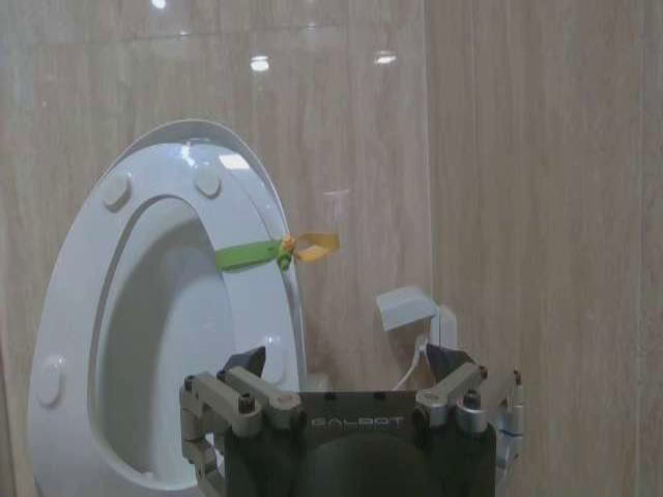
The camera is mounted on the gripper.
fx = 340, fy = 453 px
[INFO] range to the spot at pixel column 289, row 206: 743 mm
[INFO] est. distance the spot at pixel column 540, row 444 to the spot at pixel column 289, row 206: 551 mm
[INFO] the spot at pixel column 540, row 444 z distance from camera: 448 mm
[INFO] nearer the camera, the spot at pixel column 627, row 401 or the spot at pixel column 401, row 81: the spot at pixel column 627, row 401
[INFO] the spot at pixel column 463, row 246 distance from viewpoint: 663 mm
[INFO] depth at the spot at pixel column 459, row 76: 677 mm
[INFO] the spot at pixel column 431, row 95 distance from lens: 750 mm
